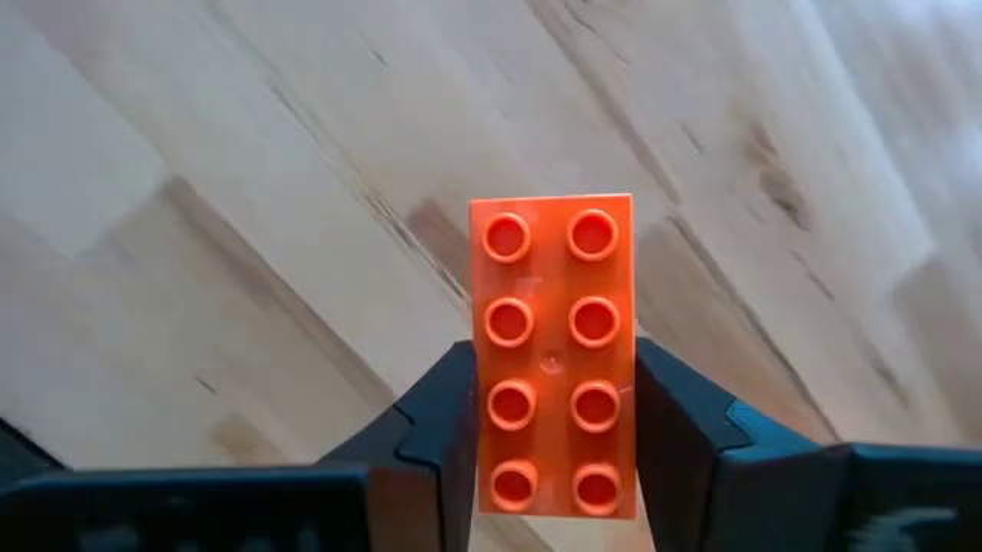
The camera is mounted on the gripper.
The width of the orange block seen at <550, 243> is 1.2 in.
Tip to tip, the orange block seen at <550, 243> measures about 2.4 in.
